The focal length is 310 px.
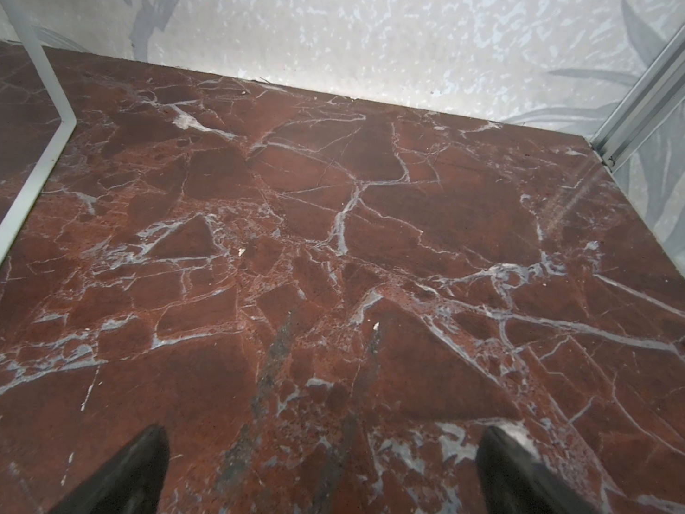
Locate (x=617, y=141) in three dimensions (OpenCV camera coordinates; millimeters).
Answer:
(333, -131, 412)

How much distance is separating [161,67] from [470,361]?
0.422 m

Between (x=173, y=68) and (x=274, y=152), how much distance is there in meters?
0.190

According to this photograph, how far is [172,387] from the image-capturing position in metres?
0.155

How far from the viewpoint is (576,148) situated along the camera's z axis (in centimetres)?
37.3

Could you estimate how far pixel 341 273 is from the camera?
21.6 cm

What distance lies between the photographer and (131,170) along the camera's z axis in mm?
243

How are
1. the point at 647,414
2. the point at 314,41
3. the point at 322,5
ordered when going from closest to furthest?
1. the point at 647,414
2. the point at 322,5
3. the point at 314,41

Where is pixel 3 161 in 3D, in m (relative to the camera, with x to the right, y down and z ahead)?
(-0.269, -0.071, 0.228)

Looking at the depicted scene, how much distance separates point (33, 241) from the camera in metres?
0.191

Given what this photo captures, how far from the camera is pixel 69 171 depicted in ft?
0.762

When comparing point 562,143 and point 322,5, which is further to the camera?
point 562,143

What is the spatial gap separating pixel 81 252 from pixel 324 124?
23.9 centimetres

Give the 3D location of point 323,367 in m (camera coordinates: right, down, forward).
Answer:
(-0.012, 0.058, 0.175)

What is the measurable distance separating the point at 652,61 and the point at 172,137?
1.687 feet

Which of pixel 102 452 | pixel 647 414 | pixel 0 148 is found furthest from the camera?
pixel 0 148

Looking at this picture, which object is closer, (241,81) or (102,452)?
(102,452)

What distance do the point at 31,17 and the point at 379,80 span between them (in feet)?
1.421

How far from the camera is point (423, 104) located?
419 millimetres

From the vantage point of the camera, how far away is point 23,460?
126mm

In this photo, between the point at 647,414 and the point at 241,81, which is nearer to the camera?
the point at 647,414

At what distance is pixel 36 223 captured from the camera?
19.9 cm

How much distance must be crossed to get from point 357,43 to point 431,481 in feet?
1.318
